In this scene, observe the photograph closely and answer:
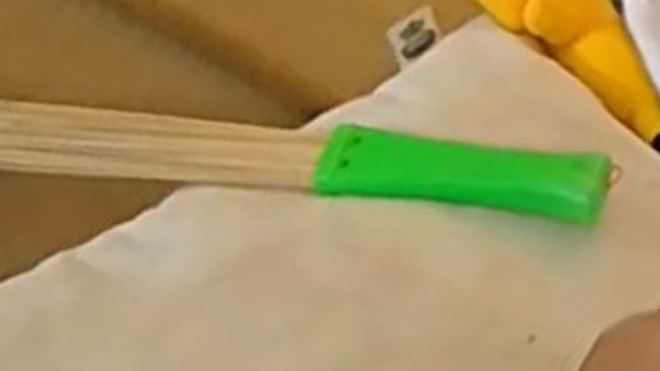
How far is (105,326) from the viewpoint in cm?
65.8

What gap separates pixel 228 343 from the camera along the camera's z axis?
650 millimetres

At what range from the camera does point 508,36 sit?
0.840 meters

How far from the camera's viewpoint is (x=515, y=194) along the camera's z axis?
709 mm

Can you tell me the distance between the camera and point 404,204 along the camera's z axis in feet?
2.375

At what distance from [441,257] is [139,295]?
6.31 inches

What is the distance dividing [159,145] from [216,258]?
0.143 meters

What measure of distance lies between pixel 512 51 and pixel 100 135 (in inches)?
10.45

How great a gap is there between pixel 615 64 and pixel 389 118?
0.162 meters

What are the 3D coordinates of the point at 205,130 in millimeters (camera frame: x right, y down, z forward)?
(-76, -34, 798)

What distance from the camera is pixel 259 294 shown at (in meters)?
0.668

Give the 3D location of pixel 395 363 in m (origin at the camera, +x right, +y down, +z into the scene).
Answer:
(0.032, 0.088, 0.651)

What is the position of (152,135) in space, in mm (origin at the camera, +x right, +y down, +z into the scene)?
(-110, -31, 814)

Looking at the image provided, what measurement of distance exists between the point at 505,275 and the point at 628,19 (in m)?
0.249

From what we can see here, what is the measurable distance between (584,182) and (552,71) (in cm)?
13.8

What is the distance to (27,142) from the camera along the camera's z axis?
2.755 ft

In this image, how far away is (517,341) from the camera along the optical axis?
0.666 m

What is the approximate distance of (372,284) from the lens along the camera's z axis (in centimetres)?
68.2
